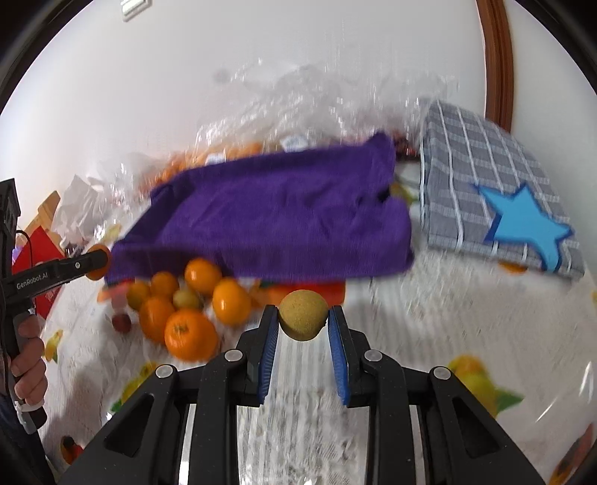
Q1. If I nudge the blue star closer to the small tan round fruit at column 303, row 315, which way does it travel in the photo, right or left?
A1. Left

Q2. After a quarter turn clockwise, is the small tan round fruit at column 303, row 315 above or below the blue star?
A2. Above

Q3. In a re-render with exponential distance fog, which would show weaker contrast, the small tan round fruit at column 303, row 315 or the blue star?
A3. The blue star

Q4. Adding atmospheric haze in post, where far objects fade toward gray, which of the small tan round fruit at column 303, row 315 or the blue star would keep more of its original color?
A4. The small tan round fruit

